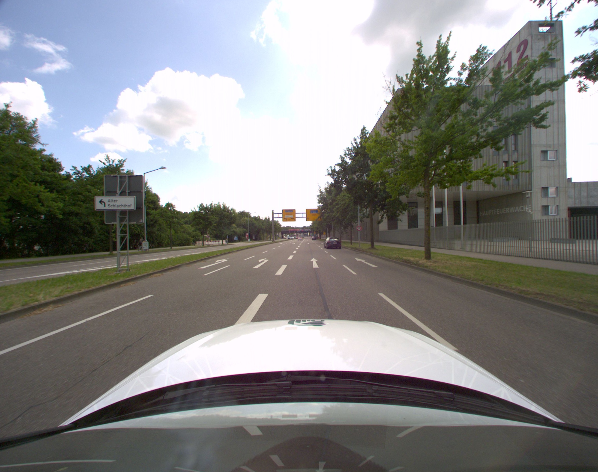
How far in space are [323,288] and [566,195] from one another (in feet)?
143

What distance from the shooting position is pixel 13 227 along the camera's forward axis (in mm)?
19494

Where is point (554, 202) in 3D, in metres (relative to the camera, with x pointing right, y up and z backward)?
(34.57, 4.44, -30.75)

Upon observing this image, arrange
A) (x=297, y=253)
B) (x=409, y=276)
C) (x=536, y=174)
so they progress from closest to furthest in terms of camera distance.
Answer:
(x=409, y=276) → (x=297, y=253) → (x=536, y=174)

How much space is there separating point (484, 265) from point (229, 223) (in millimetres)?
50033

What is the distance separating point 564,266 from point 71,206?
3402 cm

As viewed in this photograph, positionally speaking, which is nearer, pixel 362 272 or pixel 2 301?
pixel 2 301

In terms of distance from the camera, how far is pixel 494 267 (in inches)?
378

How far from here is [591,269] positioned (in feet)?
29.6

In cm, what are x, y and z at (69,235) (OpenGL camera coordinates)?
(-2812, -14, -2686)

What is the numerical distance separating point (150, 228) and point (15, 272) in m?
28.2

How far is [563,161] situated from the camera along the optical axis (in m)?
30.7

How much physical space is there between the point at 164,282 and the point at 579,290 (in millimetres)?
11492

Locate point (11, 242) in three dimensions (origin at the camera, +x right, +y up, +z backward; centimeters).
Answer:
(-3138, -85, -2411)

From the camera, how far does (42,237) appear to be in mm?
21437

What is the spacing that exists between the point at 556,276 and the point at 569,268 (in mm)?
3276

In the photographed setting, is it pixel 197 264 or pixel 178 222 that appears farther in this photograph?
pixel 178 222

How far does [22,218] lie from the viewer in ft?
77.5

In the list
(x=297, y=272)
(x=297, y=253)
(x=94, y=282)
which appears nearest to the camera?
(x=94, y=282)

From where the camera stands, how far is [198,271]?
32.1 ft

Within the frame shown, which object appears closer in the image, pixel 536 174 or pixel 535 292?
pixel 535 292

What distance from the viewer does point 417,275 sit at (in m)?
8.52

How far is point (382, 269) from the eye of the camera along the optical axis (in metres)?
10.2
